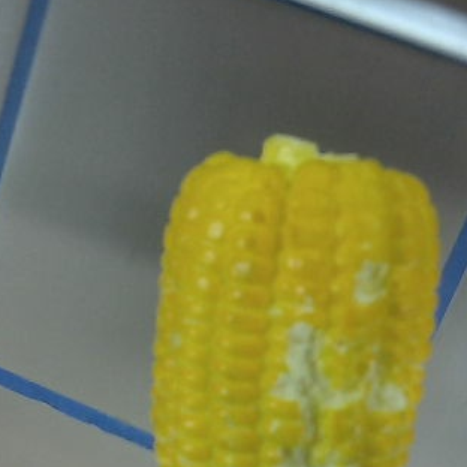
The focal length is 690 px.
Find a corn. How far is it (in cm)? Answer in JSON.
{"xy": [300, 261], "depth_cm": 11.2}
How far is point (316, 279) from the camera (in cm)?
11.2
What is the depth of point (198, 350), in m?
0.120
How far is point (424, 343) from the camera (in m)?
0.121
